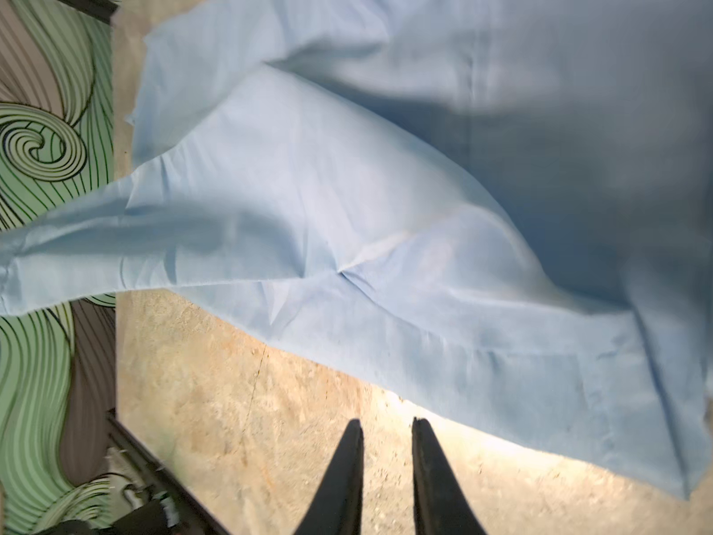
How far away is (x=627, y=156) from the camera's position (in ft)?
0.426

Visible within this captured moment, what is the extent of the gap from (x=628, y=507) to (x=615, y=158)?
16.2 cm

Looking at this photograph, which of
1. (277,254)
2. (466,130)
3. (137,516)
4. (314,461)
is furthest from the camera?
(137,516)

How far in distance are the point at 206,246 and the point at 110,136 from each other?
569mm

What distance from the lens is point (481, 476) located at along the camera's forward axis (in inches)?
7.23

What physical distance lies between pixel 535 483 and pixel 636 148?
0.174m

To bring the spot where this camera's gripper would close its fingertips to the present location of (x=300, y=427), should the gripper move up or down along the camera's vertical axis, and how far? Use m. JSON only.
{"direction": "down", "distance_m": 0.093}

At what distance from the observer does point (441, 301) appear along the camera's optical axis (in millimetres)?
170

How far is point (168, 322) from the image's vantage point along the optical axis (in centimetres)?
47.8

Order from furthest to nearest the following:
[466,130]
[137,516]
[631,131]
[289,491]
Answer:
[137,516]
[289,491]
[466,130]
[631,131]

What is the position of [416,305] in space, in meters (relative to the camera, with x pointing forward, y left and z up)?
(0.184, -0.038, -0.022)

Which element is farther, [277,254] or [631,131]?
[277,254]

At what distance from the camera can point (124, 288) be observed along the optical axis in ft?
0.893

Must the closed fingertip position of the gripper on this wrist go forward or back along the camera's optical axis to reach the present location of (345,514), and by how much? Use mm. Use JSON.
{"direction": "back", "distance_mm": 32}

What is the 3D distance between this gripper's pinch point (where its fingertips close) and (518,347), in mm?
95

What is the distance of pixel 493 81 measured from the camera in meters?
0.162

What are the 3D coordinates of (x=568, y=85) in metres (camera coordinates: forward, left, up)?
(0.143, -0.109, 0.088)

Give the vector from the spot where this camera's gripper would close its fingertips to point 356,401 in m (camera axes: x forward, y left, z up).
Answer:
(0.152, 0.007, -0.052)

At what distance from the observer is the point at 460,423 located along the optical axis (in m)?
0.190

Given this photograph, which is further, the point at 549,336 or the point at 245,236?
the point at 245,236

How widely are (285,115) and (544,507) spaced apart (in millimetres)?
278

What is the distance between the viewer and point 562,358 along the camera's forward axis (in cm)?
14.0

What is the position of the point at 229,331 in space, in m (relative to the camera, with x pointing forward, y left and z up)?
(0.371, 0.147, -0.071)

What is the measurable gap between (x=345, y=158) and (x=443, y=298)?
0.319 feet

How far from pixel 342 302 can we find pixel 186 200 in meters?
0.186

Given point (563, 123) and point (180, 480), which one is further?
point (180, 480)

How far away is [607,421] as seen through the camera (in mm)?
131
